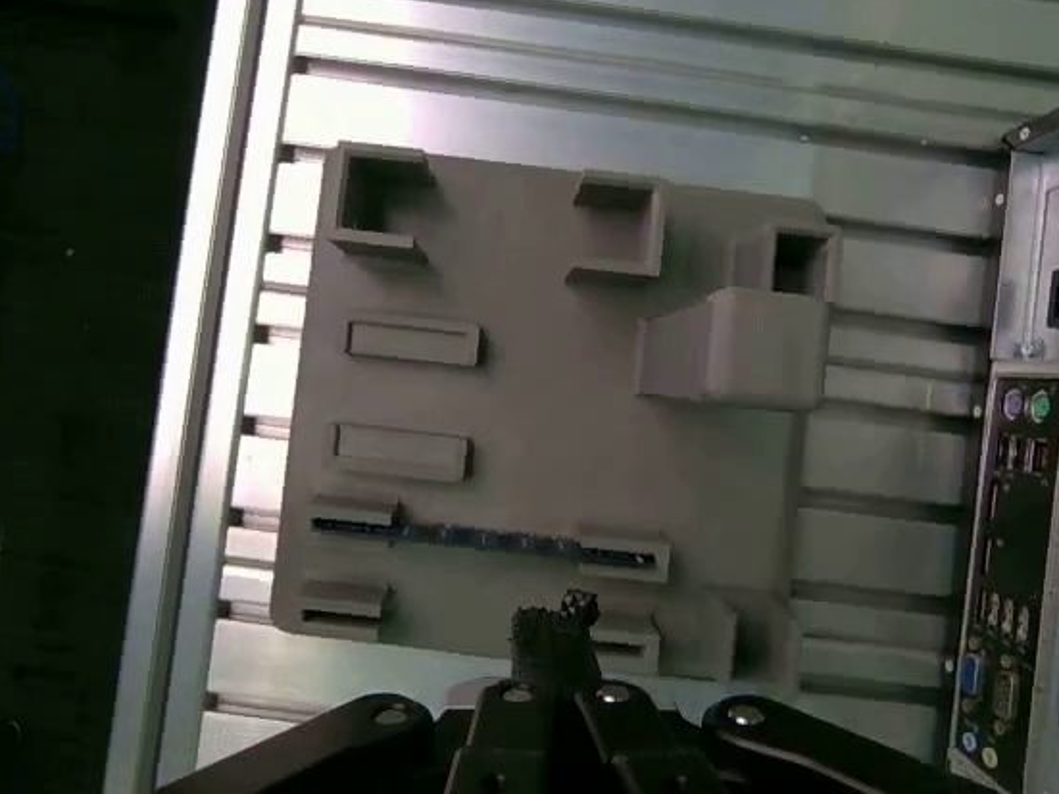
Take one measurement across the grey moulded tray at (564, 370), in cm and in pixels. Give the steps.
Real size: about 21.3 cm
Opposite edges: (299, 385), (795, 443)
Size in pixels = sqrt((795 - 299)^2 + (443 - 385)^2) = 499 px
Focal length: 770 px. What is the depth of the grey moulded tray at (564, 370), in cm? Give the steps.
Depth = focal length * real size / size in pixels = 770 * 21.3 / 499 = 32.9 cm
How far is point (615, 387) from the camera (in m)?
0.323
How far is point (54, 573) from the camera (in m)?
1.111
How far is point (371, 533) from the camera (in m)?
0.299
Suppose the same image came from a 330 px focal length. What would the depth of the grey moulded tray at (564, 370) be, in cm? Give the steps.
Depth = focal length * real size / size in pixels = 330 * 21.3 / 499 = 14.1 cm
